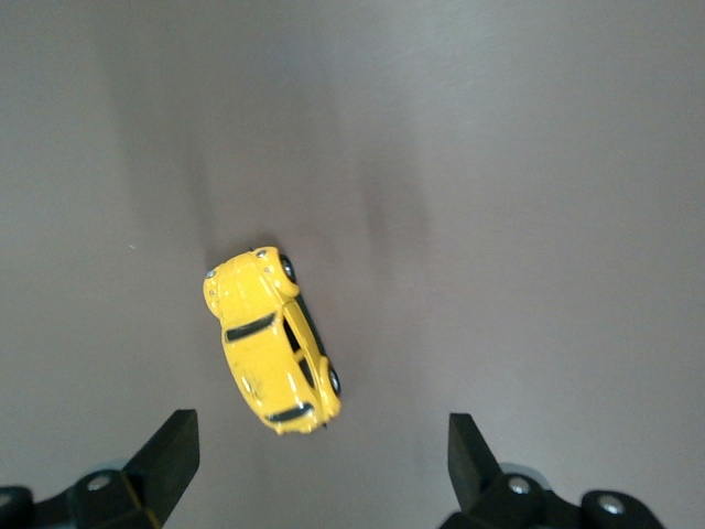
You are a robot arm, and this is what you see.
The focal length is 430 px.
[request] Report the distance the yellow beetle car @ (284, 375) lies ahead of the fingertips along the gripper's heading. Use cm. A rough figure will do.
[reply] The forward distance from the fingertips along the approach axis to the yellow beetle car @ (284, 375) is 5 cm.
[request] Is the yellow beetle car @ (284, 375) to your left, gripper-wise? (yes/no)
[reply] yes
